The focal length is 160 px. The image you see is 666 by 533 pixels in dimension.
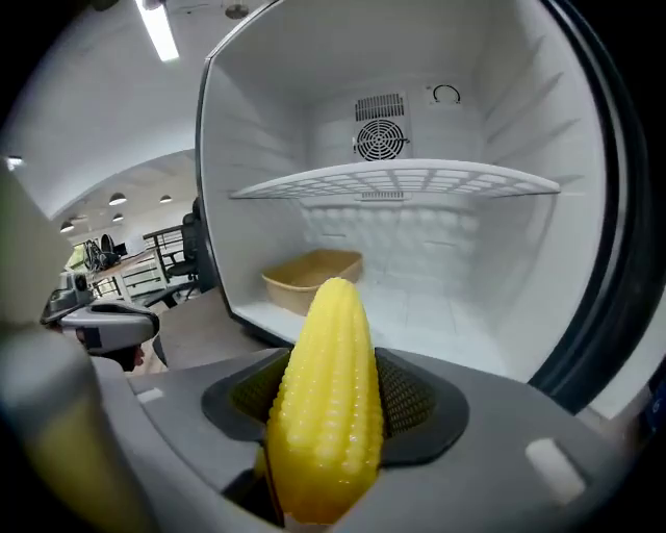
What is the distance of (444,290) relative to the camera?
0.793 feet

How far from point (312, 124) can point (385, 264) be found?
13.30 inches

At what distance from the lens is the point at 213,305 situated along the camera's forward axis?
332mm

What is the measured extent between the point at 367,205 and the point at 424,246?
0.130 m

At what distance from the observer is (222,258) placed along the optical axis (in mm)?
205

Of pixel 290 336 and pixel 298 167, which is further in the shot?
pixel 298 167

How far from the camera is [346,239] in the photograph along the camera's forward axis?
329 millimetres

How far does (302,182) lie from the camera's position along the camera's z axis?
0.513 feet

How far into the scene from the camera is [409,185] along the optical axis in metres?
0.178

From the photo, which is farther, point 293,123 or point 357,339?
point 293,123

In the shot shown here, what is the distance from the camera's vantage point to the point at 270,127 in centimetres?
22.1

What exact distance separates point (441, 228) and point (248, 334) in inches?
15.26

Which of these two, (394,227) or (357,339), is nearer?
(357,339)

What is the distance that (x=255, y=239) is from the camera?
0.250m

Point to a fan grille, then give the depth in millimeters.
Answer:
(380, 138), 225 millimeters

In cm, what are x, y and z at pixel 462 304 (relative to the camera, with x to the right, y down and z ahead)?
(20.0, 5.8, 20.0)

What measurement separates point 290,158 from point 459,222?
0.346 meters

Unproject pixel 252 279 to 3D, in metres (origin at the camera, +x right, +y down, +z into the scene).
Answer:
(-0.140, 0.021, 0.255)
